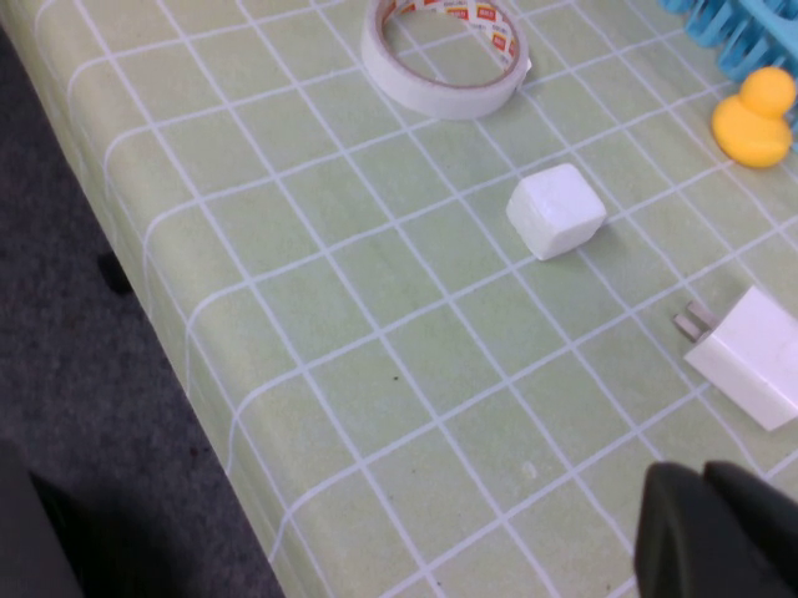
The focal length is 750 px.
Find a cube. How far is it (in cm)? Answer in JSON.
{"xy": [555, 211], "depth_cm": 36.9}
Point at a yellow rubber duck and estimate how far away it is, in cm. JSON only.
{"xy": [749, 125], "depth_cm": 44.3}
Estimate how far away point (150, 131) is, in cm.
37.3
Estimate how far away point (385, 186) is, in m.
0.389
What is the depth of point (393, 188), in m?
0.390
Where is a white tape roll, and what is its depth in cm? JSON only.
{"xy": [433, 99], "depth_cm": 41.1}
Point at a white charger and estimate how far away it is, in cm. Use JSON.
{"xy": [743, 351], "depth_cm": 35.2}
